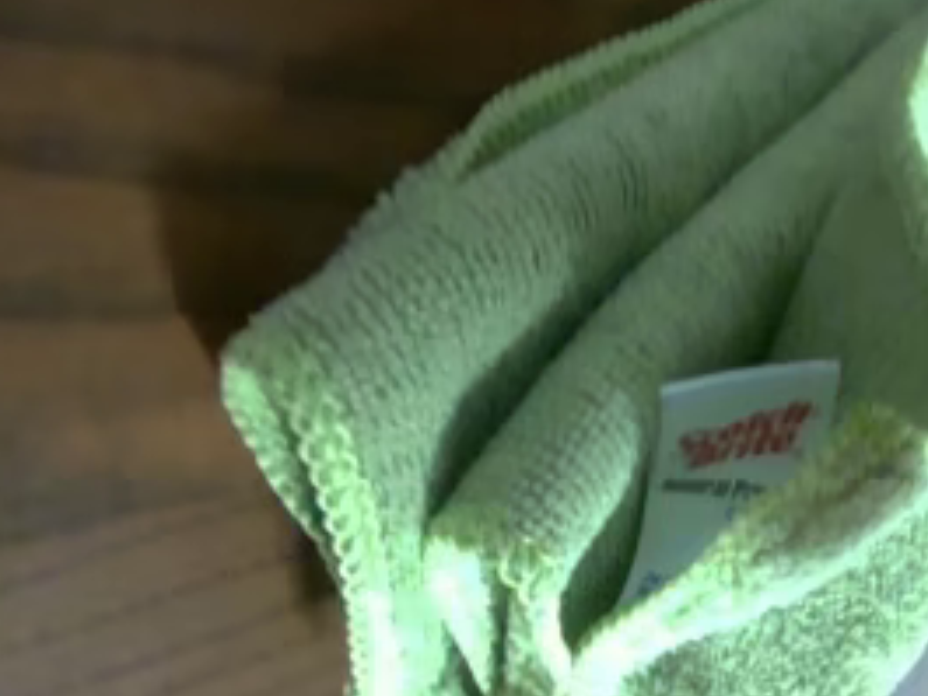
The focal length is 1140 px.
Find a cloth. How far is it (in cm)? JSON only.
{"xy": [744, 194], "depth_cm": 12.9}
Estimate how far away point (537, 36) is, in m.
0.144
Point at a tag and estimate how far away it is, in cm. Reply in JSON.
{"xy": [744, 417], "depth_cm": 11.8}
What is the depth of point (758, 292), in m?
0.125
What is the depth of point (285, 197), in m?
0.123
